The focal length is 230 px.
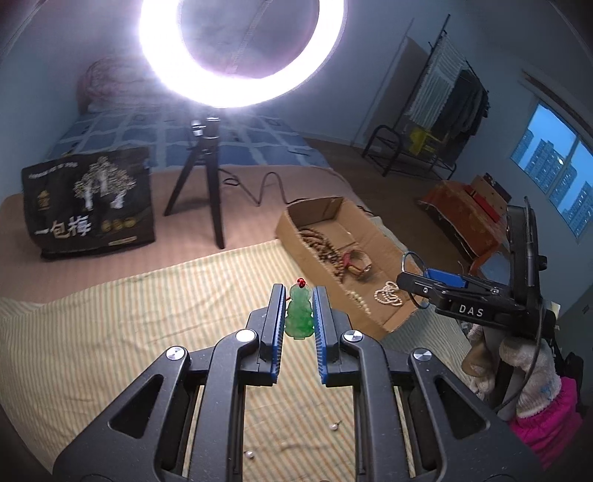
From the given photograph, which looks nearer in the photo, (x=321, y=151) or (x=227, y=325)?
(x=227, y=325)

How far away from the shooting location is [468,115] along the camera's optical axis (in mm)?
1541

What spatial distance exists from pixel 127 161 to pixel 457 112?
245.6 centimetres

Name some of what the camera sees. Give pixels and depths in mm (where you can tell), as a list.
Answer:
- box (297,230)
- green jade pendant (298,315): 117 mm
- tripod (209,167): 302 mm
- black bag (89,204)
- striped cloth (111,326): 201 mm

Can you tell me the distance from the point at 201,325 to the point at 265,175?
403 mm

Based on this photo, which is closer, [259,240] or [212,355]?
[212,355]

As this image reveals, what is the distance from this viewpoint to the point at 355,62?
56.99 inches

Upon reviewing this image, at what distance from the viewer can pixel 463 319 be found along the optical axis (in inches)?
5.20

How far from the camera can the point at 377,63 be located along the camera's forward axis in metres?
1.505

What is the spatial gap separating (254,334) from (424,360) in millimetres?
64

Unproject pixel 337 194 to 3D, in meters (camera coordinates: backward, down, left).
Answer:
(-0.619, -0.109, -0.112)

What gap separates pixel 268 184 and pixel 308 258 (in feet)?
0.863

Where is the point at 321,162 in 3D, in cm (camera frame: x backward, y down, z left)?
(-76.1, -24.5, -8.6)

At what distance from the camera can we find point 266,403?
213 millimetres

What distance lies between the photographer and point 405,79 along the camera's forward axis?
1712mm

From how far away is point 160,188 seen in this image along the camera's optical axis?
1.343ft

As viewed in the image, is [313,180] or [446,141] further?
[446,141]

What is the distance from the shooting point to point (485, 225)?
118.2 centimetres
